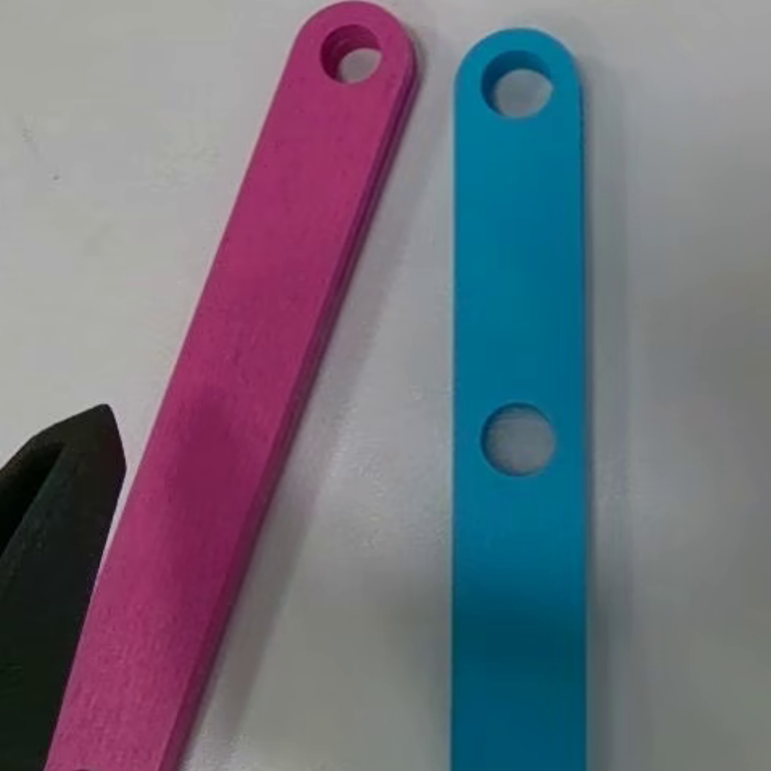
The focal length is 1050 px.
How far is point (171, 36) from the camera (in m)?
0.162
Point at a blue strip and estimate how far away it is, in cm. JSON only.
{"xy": [520, 446], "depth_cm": 14.8}
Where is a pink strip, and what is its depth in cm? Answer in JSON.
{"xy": [227, 430], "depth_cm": 14.6}
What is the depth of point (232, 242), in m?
0.150
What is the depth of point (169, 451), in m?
0.147
